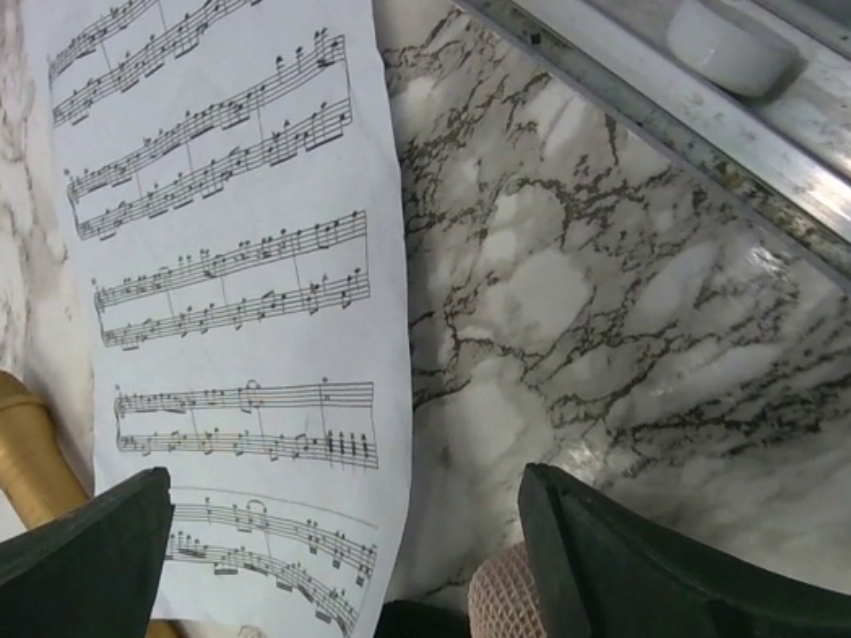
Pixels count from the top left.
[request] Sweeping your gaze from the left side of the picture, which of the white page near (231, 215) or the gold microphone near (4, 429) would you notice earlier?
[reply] the gold microphone
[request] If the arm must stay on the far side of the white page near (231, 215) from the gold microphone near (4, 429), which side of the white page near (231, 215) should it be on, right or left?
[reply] right
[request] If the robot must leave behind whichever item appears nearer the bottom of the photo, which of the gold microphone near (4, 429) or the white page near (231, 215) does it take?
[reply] the white page
